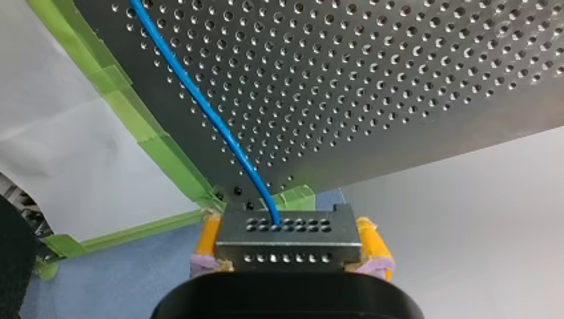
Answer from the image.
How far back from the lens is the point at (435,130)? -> approx. 42.0 centimetres
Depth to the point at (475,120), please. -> approx. 40.7 centimetres
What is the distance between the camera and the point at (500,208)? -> approx. 59.8 centimetres
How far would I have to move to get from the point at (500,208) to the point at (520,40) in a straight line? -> approx. 32.4 centimetres
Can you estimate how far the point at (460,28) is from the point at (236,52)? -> approx. 20.1 centimetres
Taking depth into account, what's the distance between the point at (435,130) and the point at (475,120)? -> approx. 3.9 centimetres
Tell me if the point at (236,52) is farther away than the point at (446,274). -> no
